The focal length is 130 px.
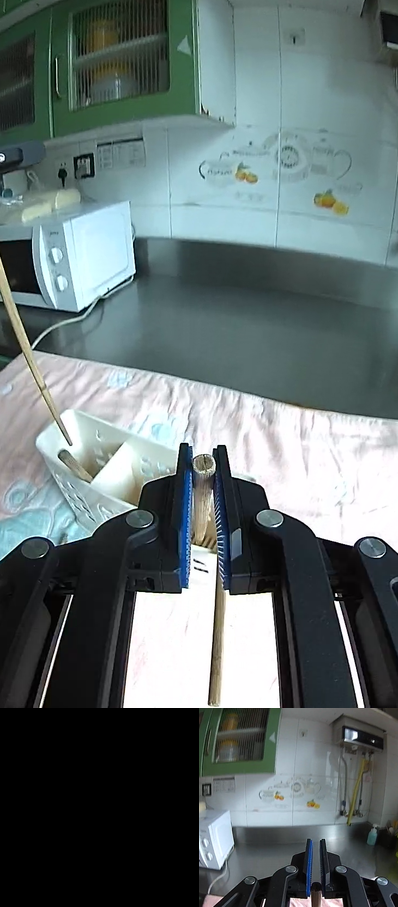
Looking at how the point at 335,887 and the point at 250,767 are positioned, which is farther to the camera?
the point at 250,767

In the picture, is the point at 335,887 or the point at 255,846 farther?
the point at 255,846

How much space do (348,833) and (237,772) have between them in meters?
0.910

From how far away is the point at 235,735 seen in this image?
0.526 m

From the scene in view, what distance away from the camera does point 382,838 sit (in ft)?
2.849

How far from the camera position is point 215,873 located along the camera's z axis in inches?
20.53

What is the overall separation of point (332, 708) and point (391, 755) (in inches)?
23.21

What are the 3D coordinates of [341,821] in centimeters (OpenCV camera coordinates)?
(33.8, 11.0, 100.9)

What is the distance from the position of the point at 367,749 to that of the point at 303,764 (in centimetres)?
46.6

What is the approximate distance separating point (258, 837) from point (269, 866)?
0.296 metres

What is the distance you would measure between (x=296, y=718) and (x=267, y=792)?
550 mm

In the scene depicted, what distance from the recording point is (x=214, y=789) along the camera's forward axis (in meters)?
0.798

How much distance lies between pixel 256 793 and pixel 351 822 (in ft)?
2.497

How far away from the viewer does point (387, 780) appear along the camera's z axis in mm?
826

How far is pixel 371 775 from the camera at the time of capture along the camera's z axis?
94.6 centimetres

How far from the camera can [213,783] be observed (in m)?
0.786

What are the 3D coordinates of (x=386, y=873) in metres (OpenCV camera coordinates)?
(0.461, 0.361, 0.534)

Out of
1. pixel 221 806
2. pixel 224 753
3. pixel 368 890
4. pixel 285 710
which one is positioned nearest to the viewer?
pixel 368 890

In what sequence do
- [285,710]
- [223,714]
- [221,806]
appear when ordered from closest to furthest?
[223,714]
[285,710]
[221,806]

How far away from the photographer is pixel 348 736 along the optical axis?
685 millimetres

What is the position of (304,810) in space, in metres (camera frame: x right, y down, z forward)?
(0.042, 0.020, 0.943)

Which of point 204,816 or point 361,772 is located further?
point 361,772

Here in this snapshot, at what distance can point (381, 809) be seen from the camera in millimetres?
880
